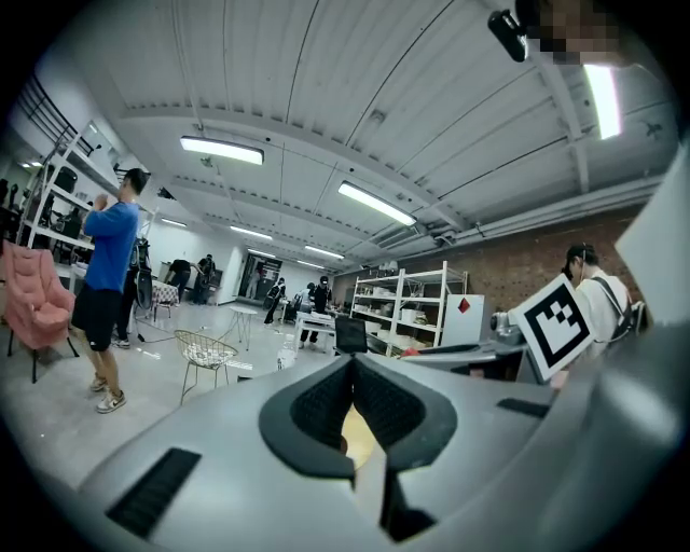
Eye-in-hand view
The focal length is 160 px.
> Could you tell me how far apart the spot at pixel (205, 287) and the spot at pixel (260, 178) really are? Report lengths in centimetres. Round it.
Approx. 428 cm.
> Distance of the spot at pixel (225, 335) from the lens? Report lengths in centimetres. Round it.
Approx. 266 cm.
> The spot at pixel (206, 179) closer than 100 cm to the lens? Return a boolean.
False
